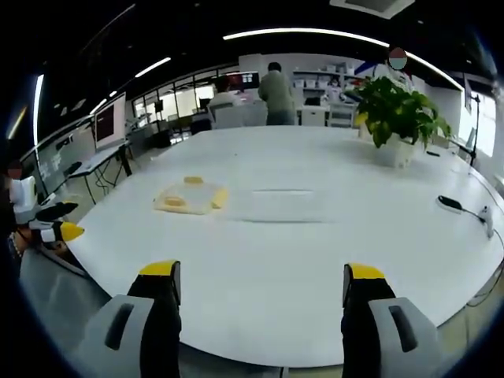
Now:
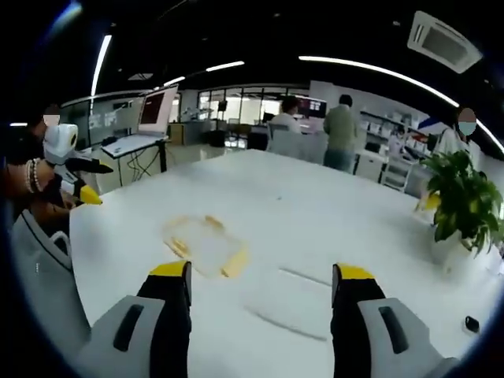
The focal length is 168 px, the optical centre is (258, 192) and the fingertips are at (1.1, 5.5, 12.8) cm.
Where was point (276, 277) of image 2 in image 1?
[254, 196]
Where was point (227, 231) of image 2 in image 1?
[206, 181]
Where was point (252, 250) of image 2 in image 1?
[229, 187]
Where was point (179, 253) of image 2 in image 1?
[174, 209]
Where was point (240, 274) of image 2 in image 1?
[227, 203]
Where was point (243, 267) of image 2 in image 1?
[228, 198]
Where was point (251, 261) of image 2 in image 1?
[232, 193]
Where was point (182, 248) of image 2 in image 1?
[176, 202]
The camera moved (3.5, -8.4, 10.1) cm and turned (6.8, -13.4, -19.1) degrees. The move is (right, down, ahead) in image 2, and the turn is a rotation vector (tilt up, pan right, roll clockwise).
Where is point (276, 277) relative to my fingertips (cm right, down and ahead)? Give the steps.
Match in image 1: (254, 196)
Lens distortion: too large to triangulate
Estimated depth ~ 26.3 cm
Right of the camera ~ 3.1 cm
Down from the camera ~ 14.9 cm
Offset = (right, down, depth) - fingertips = (3.1, 14.9, 26.3) - (1.1, 5.5, 12.8) = (2.0, 9.4, 13.5) cm
Would closing now pinch that exact spot? no
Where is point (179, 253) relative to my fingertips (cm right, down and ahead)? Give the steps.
Match in image 1: (174, 209)
Lens distortion: too large to triangulate
Estimated depth ~ 27.2 cm
Right of the camera ~ -14.7 cm
Down from the camera ~ 11.4 cm
Offset = (right, down, depth) - fingertips = (-14.7, 11.4, 27.2) - (1.1, 5.5, 12.8) = (-15.8, 5.9, 14.4) cm
Would closing now pinch that exact spot? no
